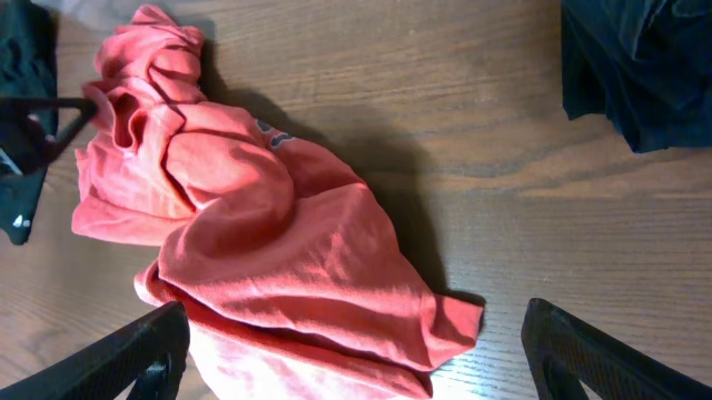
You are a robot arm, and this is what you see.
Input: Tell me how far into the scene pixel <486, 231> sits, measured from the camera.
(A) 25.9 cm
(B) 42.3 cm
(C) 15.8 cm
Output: A
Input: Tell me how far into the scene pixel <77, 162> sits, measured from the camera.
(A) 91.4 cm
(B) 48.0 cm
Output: B
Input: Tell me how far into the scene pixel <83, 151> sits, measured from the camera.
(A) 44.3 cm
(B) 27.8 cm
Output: A
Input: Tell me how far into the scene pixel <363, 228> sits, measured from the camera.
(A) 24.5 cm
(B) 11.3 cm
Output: A
